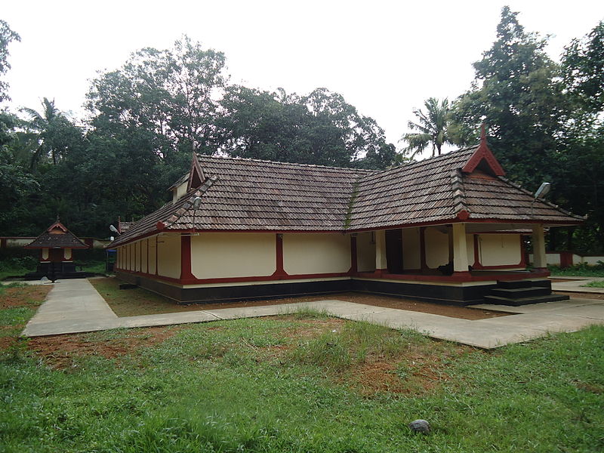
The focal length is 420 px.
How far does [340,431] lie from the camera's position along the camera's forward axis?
360cm

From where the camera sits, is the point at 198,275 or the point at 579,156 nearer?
the point at 198,275

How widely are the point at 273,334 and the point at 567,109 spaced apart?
20302mm

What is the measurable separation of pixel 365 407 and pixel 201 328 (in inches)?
189

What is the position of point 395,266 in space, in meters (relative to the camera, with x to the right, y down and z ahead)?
(3.47, 1.47, 15.35)

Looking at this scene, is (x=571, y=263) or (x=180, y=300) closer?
(x=180, y=300)

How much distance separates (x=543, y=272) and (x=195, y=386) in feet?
36.8

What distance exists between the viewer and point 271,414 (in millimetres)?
3861

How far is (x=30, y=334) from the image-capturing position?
7.89 m

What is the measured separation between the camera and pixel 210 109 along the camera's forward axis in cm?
3338

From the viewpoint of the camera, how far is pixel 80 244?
26969 mm

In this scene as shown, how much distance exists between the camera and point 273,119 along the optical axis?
30875 mm

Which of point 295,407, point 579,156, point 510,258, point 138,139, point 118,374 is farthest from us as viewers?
point 138,139

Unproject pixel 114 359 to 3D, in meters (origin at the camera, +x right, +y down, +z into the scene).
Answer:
(-2.68, 1.89, 5.93)

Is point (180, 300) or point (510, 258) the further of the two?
point (510, 258)

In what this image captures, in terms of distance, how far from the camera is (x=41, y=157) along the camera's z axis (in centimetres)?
3906

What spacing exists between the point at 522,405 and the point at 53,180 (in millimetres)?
37623

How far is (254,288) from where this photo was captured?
43.2 ft

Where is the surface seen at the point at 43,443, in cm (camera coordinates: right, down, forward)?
(-198, 166, 318)

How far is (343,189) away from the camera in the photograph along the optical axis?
55.7ft

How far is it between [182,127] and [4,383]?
1191 inches

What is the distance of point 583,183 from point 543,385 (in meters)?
22.7

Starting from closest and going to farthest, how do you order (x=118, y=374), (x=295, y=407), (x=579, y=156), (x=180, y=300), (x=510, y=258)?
(x=295, y=407) < (x=118, y=374) < (x=180, y=300) < (x=510, y=258) < (x=579, y=156)
